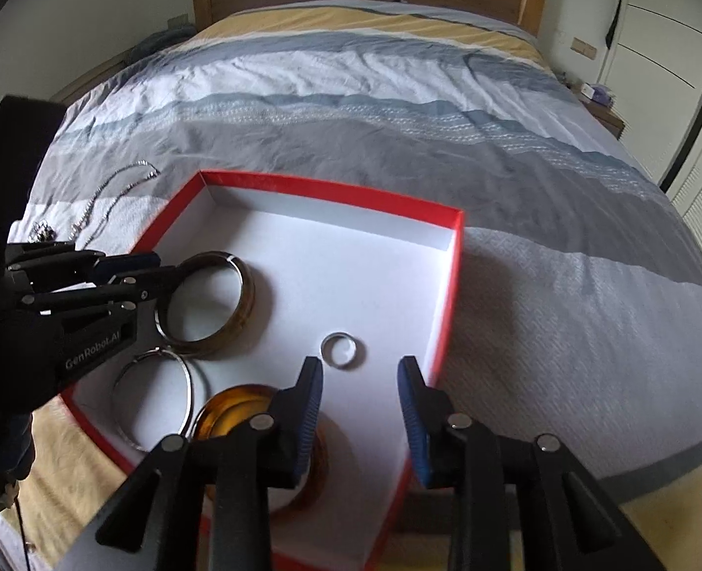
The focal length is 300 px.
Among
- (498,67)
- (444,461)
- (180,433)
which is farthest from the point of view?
(498,67)

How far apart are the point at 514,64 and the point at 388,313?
991 millimetres

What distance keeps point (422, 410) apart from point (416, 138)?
0.296 meters

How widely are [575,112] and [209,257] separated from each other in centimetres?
78.8

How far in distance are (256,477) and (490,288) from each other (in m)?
0.176

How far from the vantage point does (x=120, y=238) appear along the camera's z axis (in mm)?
218

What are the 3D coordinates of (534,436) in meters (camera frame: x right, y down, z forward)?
(0.101, 0.084, 0.130)

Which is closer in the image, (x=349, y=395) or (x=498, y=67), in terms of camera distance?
(x=349, y=395)

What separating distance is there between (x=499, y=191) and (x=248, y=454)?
0.901 ft

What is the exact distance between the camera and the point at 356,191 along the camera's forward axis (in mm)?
185

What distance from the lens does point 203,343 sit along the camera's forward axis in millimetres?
162

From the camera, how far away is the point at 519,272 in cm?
19.2

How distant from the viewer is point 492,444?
0.212 feet

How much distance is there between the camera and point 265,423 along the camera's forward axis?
7.6 cm

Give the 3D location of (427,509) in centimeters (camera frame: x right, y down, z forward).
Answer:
(3.7, 11.1, 11.6)

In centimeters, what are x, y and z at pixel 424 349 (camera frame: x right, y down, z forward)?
(4.1, 3.6, 16.4)

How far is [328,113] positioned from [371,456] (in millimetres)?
362

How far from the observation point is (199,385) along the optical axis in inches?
6.11

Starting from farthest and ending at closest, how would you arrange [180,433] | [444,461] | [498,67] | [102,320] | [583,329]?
[498,67] → [583,329] → [180,433] → [102,320] → [444,461]

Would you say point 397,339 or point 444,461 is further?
point 397,339

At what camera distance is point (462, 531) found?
0.042 metres

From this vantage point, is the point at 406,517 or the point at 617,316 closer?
the point at 406,517

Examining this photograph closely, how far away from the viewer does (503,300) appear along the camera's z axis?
17.9 cm
